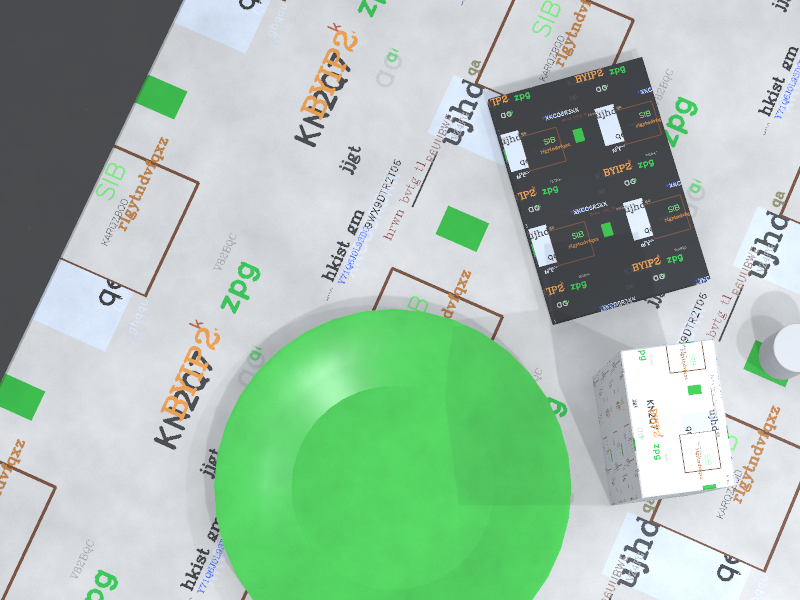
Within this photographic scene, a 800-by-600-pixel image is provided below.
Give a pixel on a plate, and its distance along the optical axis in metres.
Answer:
[392, 467], 1.319 metres

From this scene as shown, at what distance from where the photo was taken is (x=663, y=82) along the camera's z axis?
1.363 meters

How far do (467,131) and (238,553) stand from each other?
353 mm

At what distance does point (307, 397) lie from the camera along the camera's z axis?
1.321m

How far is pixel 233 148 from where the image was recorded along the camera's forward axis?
135.7 centimetres

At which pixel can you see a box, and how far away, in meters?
(663,423), 1.154 meters

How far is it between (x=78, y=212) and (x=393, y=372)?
1.025 meters

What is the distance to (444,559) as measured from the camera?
131.0cm

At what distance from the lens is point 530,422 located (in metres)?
1.310

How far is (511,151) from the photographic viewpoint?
1341 mm

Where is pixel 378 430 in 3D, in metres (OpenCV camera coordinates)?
(-0.016, 0.095, 1.323)

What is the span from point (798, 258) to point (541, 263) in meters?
0.191

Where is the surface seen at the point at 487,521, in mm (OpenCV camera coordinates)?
(63, 159, 1314)

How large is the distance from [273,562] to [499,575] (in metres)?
0.161

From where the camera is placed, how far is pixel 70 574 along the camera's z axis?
1313 millimetres

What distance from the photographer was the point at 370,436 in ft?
4.339
